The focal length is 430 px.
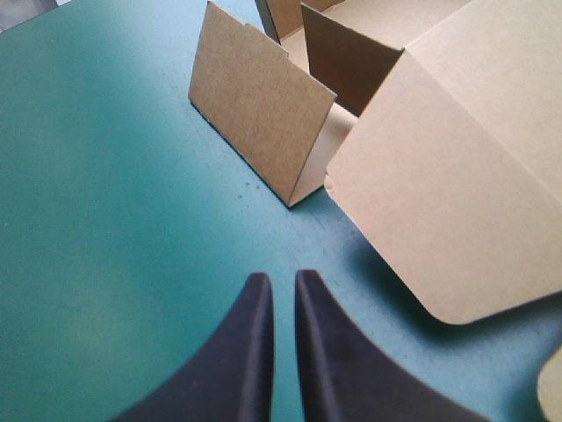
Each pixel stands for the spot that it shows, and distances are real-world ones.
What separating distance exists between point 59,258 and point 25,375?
9.5 centimetres

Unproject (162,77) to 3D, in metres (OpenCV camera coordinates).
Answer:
(-0.127, -0.124, 0.483)

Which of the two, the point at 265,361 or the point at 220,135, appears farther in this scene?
the point at 220,135

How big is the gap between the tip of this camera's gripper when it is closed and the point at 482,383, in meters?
0.200

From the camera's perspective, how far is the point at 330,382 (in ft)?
0.221

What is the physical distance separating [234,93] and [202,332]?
20.1 cm

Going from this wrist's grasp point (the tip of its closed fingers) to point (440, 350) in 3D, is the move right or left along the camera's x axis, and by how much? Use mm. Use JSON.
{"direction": "right", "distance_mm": 99}

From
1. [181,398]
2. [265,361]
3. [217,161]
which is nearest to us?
[181,398]

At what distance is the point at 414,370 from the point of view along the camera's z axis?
0.269 meters

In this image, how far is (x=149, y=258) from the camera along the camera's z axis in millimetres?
354

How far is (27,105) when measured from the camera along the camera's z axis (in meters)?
0.505

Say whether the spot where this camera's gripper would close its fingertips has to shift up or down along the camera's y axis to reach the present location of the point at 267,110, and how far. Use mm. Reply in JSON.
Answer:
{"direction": "up", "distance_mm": 96}

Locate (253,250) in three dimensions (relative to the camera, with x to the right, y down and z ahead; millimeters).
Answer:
(-19, 48, 339)

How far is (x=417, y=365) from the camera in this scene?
0.270 m

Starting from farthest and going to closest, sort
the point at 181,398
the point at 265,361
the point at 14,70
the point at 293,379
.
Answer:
the point at 14,70 → the point at 293,379 → the point at 265,361 → the point at 181,398

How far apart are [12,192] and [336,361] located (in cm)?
44.8

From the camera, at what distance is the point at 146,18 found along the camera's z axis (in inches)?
21.92

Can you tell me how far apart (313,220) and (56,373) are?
8.57 inches

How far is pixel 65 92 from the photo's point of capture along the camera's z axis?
504mm

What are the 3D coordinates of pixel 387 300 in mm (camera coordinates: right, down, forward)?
(75, 75, 296)

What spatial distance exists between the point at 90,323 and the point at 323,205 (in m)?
0.200

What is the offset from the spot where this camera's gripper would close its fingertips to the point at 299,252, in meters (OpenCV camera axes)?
(0.015, 0.017, 0.209)

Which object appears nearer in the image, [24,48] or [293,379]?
[293,379]

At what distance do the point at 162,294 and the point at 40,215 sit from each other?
15.8 centimetres

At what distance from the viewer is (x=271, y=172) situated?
360 mm

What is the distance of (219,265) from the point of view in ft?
1.108

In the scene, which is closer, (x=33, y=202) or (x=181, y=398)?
(x=181, y=398)
